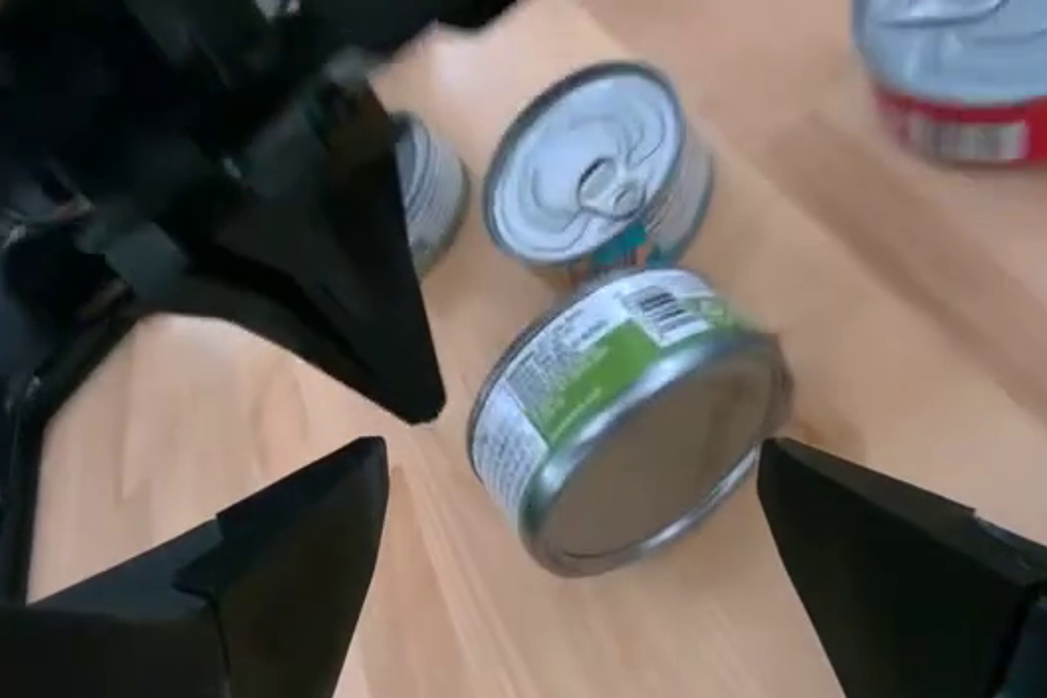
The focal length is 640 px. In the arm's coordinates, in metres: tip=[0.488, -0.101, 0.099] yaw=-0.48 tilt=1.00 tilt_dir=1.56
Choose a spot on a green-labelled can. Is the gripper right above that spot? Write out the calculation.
Green-labelled can: pixel (627, 415)
Going straight down, the gripper lands at: (766, 568)
Offset right in the picture ≈ -0.002 m
Offset up in the picture ≈ 0.021 m
Picture right, in the arm's axes = (cos(yaw), sin(yaw)) = (cos(-0.48), sin(-0.48)) = (0.887, -0.462)
Picture up, in the arm's axes = (-sin(yaw), cos(yaw)) = (0.462, 0.887)
Move = offset right * picture right + offset up * picture up = -0.002 * (0.887, -0.462) + 0.021 * (0.462, 0.887) = (0.008, 0.020) m
Goal = tip + move = (0.488, -0.101) + (0.008, 0.020) = (0.496, -0.081) m
Length of the move = sqrt(0.008^2 + 0.020^2) = 0.022 m
Lined up (within 0.02 m)? 0.022 >= 0.02, so no
